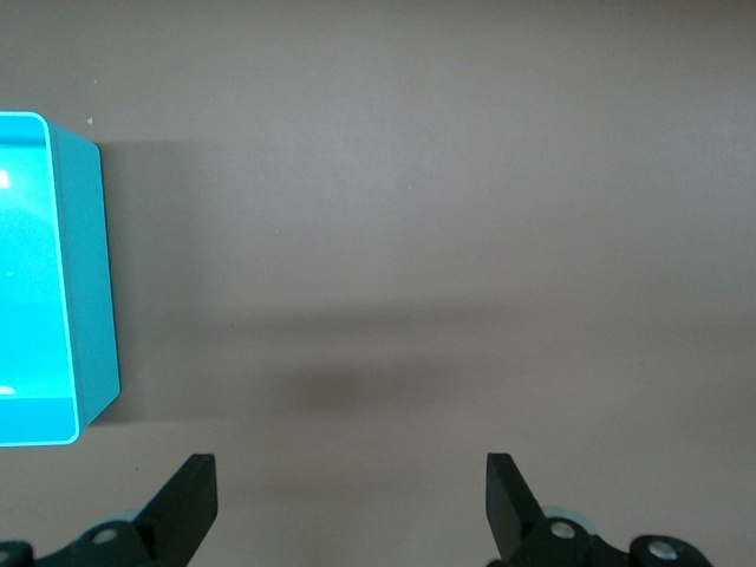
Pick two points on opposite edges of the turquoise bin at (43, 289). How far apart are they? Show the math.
Real size ≈ 31.7 cm
Edges: (59, 128), (59, 443)
Size in the image = 443 − 128 = 315 px
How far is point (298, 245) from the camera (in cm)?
54.3
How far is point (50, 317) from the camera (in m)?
0.541
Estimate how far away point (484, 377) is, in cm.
58.4
